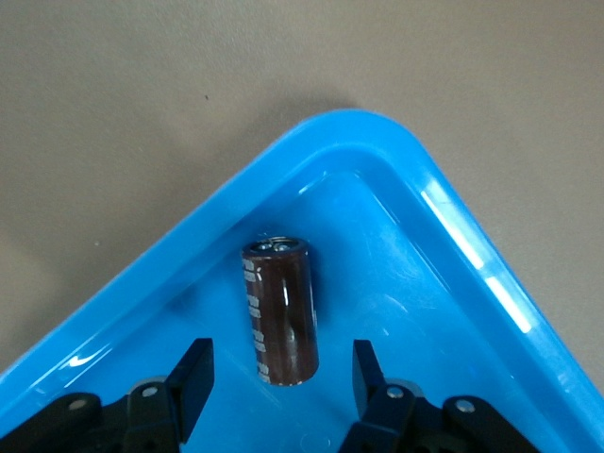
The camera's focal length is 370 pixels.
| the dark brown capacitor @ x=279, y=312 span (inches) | 2.6 |
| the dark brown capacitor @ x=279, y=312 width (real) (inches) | 1.1 |
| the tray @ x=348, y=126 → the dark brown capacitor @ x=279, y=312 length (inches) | 3.1 |
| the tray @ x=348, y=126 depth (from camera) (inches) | 5.2 |
